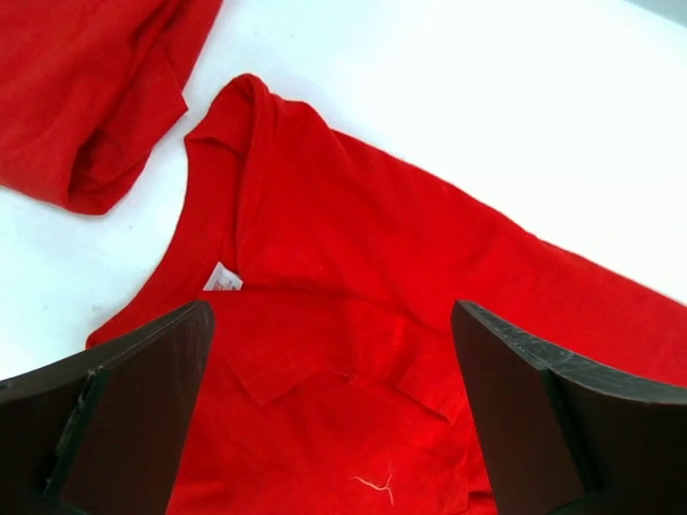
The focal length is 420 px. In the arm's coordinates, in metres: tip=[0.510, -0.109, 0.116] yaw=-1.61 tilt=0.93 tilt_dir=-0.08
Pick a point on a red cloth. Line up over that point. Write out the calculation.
Red cloth: pixel (97, 70)
Where the gripper would land: (329, 297)
Gap right in the image ≈ -0.118 m
Gap up in the image ≈ 0.117 m
Image right, in the arm's axes = (cos(yaw), sin(yaw)) = (cos(-1.61), sin(-1.61)) = (-0.039, -0.999)
Image up, in the arm's axes = (-sin(yaw), cos(yaw)) = (0.999, -0.039)
Move = gap right * image right + gap up * image up = -0.118 * (-0.039, -0.999) + 0.117 * (0.999, -0.039) = (0.121, 0.113) m
New position = tip + move = (0.510, -0.109) + (0.121, 0.113) = (0.631, 0.004) m
Length of the move = sqrt(0.121^2 + 0.113^2) = 0.166 m
Already lined up (within 0.02 m)? 0.166 >= 0.02, so no
